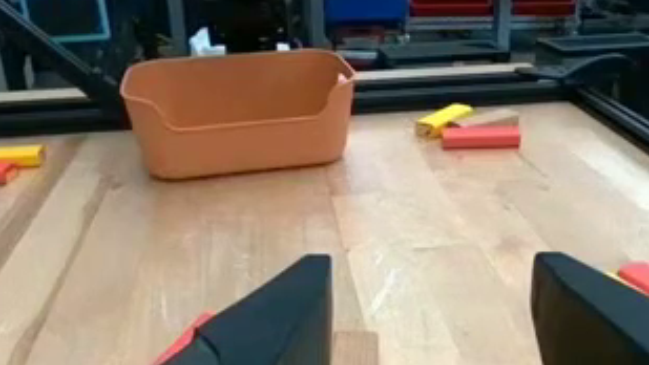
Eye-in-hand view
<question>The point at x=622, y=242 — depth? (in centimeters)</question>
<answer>46.2 cm</answer>
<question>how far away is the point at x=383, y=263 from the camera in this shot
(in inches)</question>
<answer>18.0 in</answer>
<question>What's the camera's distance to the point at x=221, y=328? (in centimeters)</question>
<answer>7.8 cm</answer>
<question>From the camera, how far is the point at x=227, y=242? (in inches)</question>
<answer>19.5 in</answer>
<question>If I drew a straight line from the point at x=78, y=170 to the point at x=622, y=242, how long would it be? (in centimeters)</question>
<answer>46.7 cm</answer>
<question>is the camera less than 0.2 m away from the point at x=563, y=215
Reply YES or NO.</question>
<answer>NO</answer>
